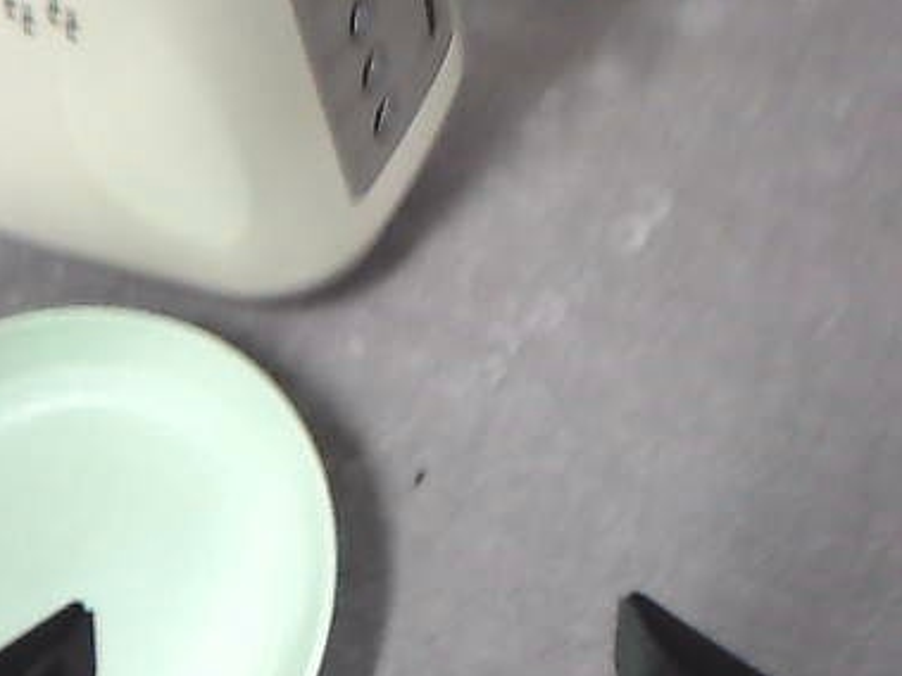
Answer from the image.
**Question:** Left of the end effector or right of it, where's the plate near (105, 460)?
**Answer:** I'm going with left.

**Question:** Advance the TCP 30 cm along its approach direction: would it remain short of the toaster?
**Answer:** Nope.

**Question:** how far forward must the claw go to be level with the plate
I need it in centimeters.
**Answer:** Approximately 22.9 cm.

**Question:** You're looking through the wrist camera. How would you move to aim straight at the toaster in centimeters?
**Answer:** The move is 5.5 cm to the left and 5.3 cm up.

